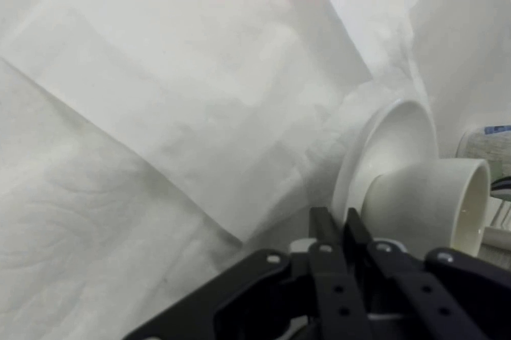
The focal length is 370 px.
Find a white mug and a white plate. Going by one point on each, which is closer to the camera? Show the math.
White mug: pixel (425, 204), depth ≈ 17.1 cm
White plate: pixel (395, 143), depth ≈ 20.6 cm
Depths: 17.1 < 20.6
Answer: white mug
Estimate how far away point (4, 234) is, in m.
0.12
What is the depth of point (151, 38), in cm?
13.4
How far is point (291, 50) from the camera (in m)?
0.18
